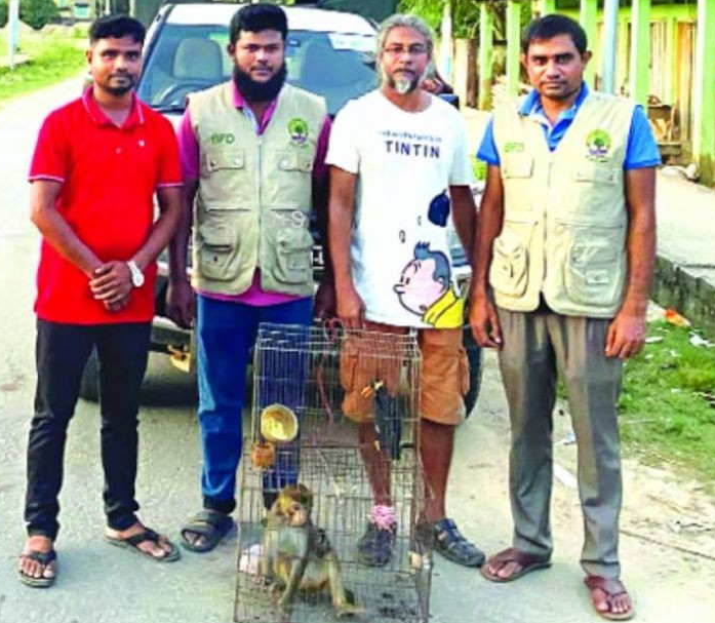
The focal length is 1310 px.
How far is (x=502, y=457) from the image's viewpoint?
6328mm

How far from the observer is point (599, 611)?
4.56m

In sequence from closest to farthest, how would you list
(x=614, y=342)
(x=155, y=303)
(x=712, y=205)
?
(x=614, y=342) → (x=155, y=303) → (x=712, y=205)

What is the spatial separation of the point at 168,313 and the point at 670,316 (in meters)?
5.13

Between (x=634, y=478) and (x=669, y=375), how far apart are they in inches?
71.9

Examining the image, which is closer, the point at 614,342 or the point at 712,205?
the point at 614,342

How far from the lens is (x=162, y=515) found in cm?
539

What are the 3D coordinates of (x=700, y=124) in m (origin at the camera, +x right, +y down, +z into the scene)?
(3.79, -2.06, 14.52)

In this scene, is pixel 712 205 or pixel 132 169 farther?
pixel 712 205

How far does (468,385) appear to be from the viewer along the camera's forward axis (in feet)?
16.6

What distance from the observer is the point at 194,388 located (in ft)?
23.7

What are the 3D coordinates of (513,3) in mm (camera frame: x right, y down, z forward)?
(2570, -5072, 21640)

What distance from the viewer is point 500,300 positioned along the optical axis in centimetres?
467

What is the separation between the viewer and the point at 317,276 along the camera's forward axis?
5.64 m

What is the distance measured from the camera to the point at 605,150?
4410 millimetres

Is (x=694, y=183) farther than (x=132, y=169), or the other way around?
(x=694, y=183)

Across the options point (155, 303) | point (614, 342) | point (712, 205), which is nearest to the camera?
point (614, 342)

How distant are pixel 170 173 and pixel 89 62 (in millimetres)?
484

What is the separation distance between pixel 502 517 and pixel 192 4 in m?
4.22

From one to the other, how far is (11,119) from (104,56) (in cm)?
2282

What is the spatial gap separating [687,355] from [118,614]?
4.73 metres

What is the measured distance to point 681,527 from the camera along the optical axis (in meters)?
5.44

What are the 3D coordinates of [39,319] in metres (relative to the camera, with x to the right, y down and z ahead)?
(-1.14, 0.03, 4.70)
